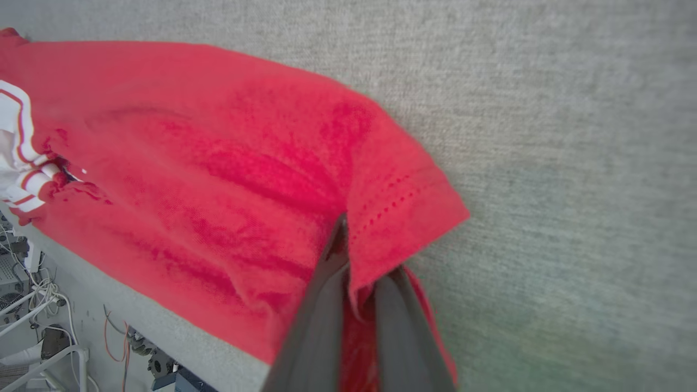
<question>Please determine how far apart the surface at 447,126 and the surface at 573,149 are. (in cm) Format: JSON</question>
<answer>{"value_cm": 3.2}</answer>
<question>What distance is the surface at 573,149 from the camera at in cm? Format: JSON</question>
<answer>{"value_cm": 6.7}</answer>
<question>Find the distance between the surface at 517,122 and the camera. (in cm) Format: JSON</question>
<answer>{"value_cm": 7.2}</answer>
